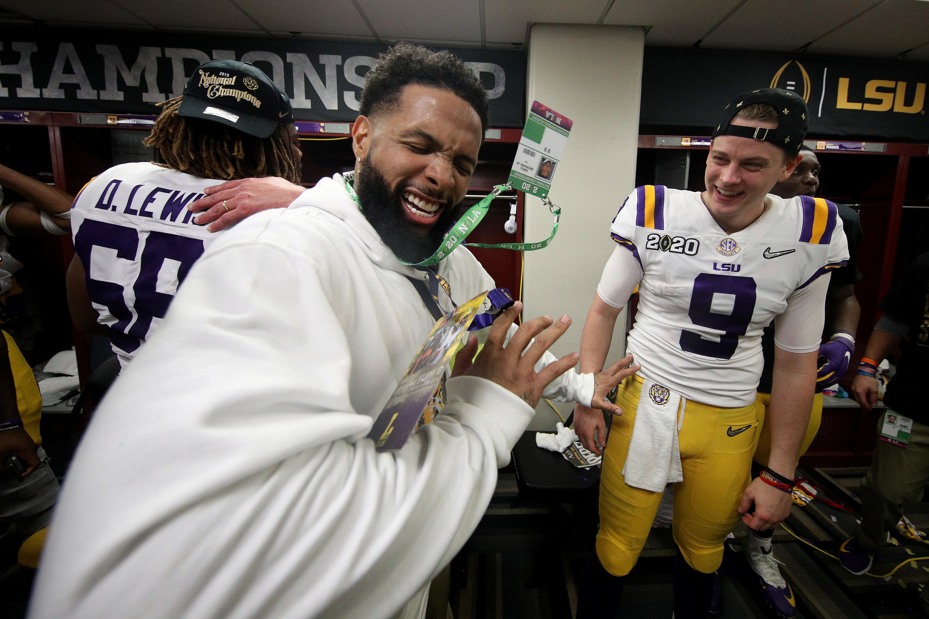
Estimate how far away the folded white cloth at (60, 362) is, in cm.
280.7
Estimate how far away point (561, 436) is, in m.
1.94
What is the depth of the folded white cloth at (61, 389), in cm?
270.1
